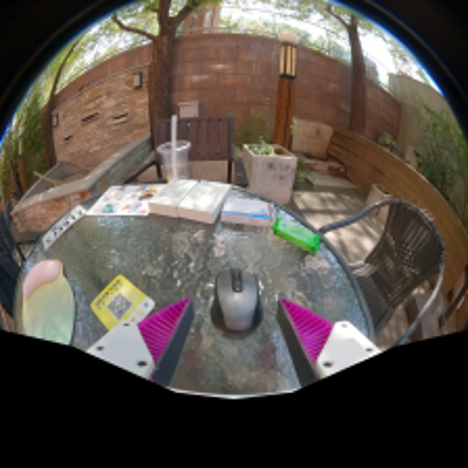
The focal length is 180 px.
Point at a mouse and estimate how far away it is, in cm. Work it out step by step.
Position in the image: (237, 295)
Opposite edges: (216, 299), (258, 299)
Apparent size = 258 − 216 = 42 px
Actual size ≈ 4.9 cm
Distance from the camera = focal length × actual size / apparent size = 180 × 4.9 / 42 = 21.0 cm
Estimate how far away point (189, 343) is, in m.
0.187
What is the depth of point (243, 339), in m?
0.196
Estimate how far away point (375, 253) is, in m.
0.665
